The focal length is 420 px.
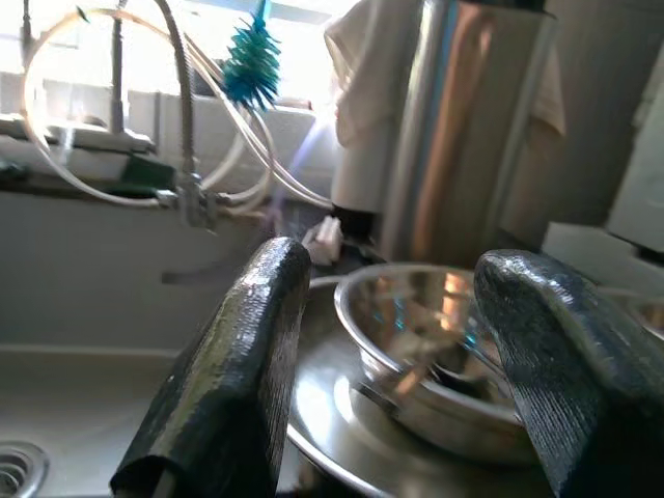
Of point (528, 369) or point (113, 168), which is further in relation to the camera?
point (113, 168)

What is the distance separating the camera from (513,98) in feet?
1.163

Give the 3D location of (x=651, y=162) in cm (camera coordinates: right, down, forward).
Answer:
(37.1, -8.9, 48.2)

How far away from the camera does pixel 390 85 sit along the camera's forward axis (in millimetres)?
439

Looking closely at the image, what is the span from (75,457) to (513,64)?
22.54 inches

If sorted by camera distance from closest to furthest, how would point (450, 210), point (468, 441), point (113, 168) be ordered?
point (468, 441) < point (450, 210) < point (113, 168)

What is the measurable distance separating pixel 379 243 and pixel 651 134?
358 millimetres

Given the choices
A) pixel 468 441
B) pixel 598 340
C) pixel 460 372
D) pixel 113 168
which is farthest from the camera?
pixel 113 168

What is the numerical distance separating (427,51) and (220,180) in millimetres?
317

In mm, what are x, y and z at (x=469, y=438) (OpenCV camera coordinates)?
(57, 84, 173)

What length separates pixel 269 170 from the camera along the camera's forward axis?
46.3 centimetres

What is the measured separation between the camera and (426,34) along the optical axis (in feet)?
1.154

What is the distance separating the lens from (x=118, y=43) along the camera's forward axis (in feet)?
1.588

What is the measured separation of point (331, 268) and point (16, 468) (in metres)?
0.375

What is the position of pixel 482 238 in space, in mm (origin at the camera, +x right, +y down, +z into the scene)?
(142, -1, 392)

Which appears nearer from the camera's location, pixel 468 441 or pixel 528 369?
pixel 528 369

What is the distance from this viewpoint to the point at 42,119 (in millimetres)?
492

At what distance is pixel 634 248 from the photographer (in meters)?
0.494

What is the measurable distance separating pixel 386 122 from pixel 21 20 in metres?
0.424

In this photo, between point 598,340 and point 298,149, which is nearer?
point 598,340

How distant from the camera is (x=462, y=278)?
26.3 centimetres

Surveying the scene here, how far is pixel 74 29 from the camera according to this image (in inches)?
18.88

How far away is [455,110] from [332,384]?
0.254 meters
